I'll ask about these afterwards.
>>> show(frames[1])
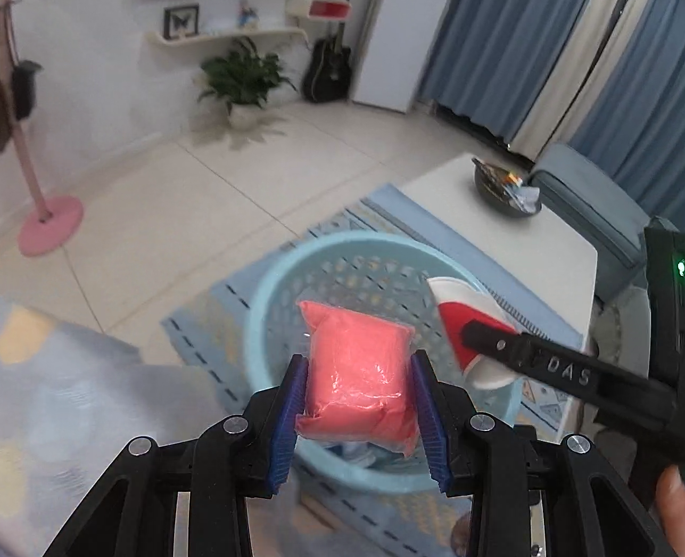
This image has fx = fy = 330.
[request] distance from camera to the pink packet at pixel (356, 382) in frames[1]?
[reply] 4.3 inches
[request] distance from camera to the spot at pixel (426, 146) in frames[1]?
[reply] 81.0 inches
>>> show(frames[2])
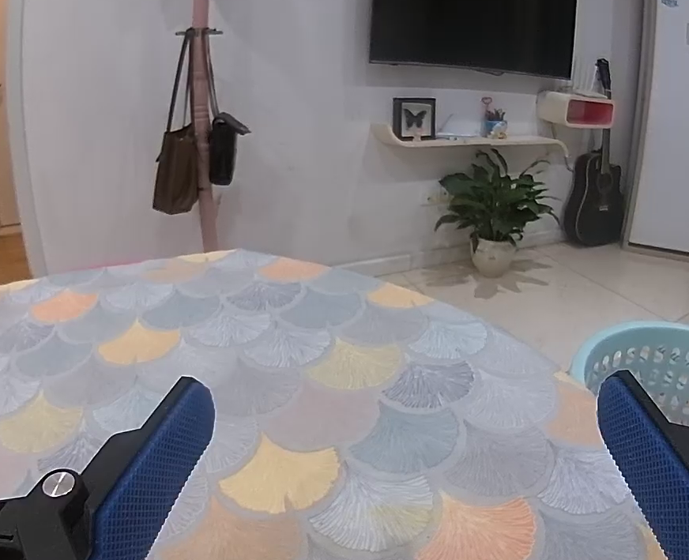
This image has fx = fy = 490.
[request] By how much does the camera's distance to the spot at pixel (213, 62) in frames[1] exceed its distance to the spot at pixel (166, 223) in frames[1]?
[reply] 7.7 inches
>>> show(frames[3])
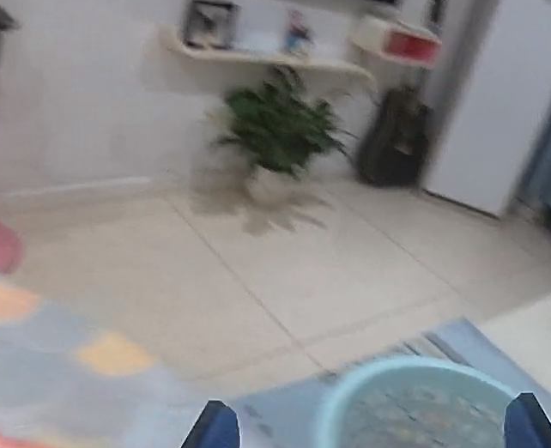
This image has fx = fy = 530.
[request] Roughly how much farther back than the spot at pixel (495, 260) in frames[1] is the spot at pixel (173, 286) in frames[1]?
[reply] 8.1 inches
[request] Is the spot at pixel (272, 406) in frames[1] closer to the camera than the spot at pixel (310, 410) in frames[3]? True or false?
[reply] True
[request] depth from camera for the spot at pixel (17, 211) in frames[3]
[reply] 66.5 inches
